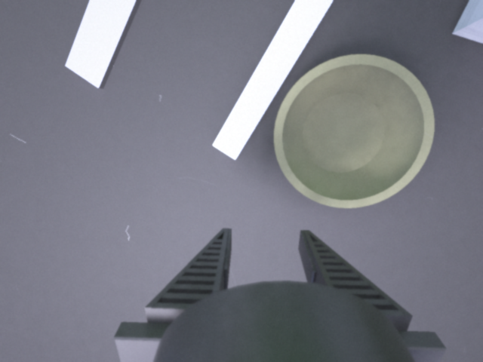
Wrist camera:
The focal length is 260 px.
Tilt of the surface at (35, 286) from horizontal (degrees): 0 deg
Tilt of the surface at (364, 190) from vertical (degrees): 26 deg
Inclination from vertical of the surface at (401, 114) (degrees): 36 deg
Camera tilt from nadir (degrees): 16 deg
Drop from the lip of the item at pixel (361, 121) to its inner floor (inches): 0.8 inches
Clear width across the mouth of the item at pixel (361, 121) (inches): 2.8 inches
